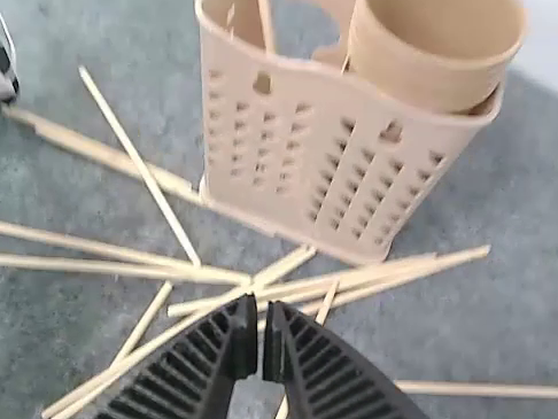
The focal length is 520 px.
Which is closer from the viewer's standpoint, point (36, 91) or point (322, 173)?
point (322, 173)

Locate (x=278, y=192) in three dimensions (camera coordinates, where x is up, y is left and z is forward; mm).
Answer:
(11, 0, 336)

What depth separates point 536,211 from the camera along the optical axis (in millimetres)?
413

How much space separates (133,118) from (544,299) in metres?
0.340

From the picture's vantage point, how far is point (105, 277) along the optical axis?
35.1 cm

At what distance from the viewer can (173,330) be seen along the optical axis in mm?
341

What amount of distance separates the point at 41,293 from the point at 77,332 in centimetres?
3.6

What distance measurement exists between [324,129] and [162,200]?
0.535ft

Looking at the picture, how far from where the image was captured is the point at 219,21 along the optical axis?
0.290 meters

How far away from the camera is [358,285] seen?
0.362 meters

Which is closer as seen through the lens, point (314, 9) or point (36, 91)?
point (36, 91)

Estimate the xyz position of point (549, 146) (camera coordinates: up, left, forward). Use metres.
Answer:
(0.055, -0.237, 0.451)

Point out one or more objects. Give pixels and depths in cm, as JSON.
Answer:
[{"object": "basket", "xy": [308, 170], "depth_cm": 30.0}]

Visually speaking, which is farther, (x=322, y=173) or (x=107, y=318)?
(x=107, y=318)

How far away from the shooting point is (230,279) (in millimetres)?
355

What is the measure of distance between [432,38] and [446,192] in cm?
16.3

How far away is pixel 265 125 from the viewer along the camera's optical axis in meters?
0.281

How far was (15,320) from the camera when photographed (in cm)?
33.2
